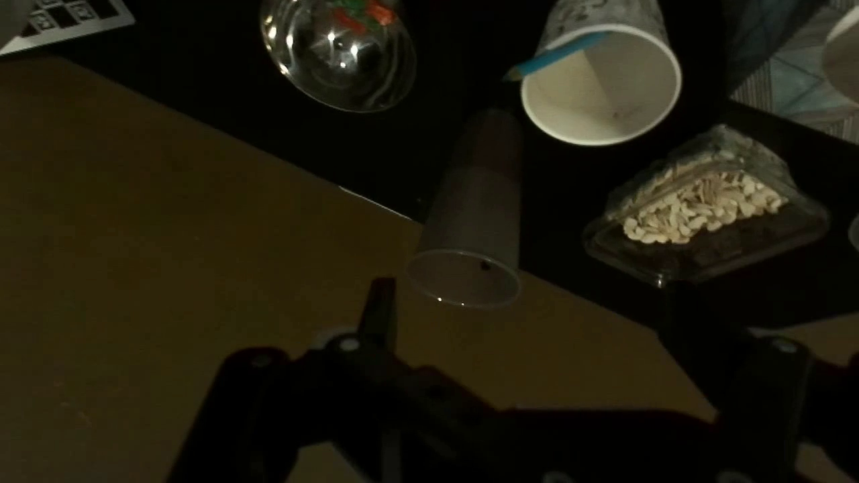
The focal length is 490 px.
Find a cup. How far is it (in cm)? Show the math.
Pixel: (460, 269)
Endpoints: (463, 306), (464, 130)
Apparent size = √((464 − 463)² + (306 − 130)²) = 176 px
True size ≈ 16.5 cm
Depth = focal length × true size ÷ apparent size = 490 × 16.5 ÷ 176 = 45.9 cm
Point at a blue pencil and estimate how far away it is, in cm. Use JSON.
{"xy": [588, 39], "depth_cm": 26.1}
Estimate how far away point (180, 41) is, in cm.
47.4
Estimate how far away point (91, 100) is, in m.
0.52
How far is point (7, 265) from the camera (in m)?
0.43
